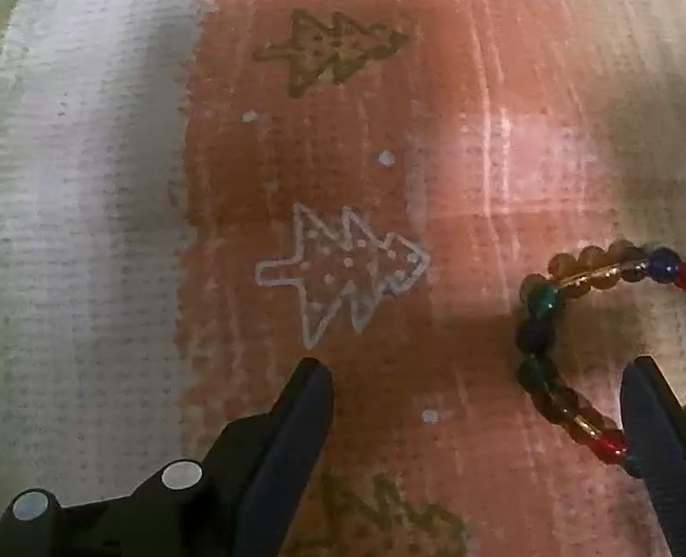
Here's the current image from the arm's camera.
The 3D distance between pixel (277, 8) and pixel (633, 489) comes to 16.8 centimeters.
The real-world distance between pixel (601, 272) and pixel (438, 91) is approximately 6.5 centimeters.
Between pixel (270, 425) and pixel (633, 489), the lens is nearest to pixel (270, 425).
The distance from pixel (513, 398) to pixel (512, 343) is 1.3 centimeters.
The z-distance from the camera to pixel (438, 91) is 14.3 centimeters.
